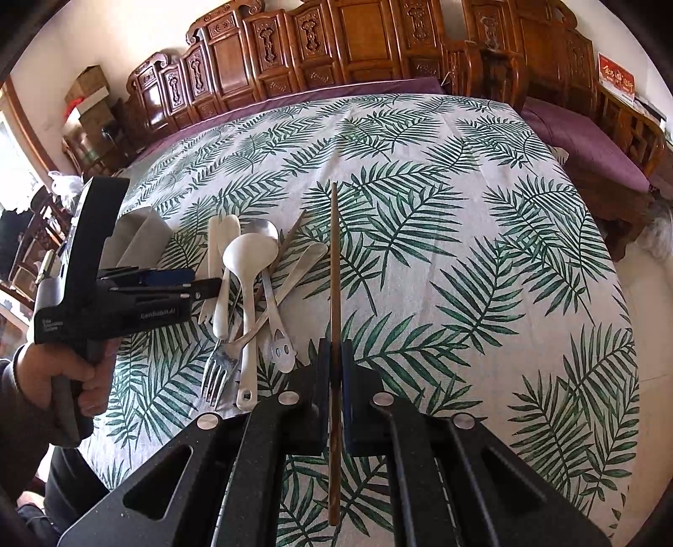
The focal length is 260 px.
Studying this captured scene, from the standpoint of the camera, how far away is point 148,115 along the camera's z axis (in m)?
1.176

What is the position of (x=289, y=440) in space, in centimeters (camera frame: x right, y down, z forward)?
(-1.4, 4.6, 6.6)

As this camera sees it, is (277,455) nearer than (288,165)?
Yes

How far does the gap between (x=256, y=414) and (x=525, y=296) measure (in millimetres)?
211

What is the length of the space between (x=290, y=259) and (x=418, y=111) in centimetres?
38.2

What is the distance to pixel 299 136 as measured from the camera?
15.76 inches

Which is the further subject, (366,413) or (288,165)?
(288,165)

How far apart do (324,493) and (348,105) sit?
0.602 m

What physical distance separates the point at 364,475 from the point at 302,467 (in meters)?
0.043

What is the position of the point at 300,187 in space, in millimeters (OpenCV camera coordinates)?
(-42, -121, 305)

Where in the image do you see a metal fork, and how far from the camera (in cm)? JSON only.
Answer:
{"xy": [217, 370], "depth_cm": 18.2}

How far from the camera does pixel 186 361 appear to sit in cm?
20.6

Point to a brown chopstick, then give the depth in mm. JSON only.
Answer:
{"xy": [335, 269], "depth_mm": 150}

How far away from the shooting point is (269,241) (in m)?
0.233

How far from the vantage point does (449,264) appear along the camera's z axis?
205mm

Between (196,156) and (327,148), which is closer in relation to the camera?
(327,148)

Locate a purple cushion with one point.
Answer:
[589, 143]

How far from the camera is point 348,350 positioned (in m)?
0.110

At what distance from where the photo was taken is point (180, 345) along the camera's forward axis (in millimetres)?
217

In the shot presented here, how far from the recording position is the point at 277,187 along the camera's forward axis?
0.319 meters
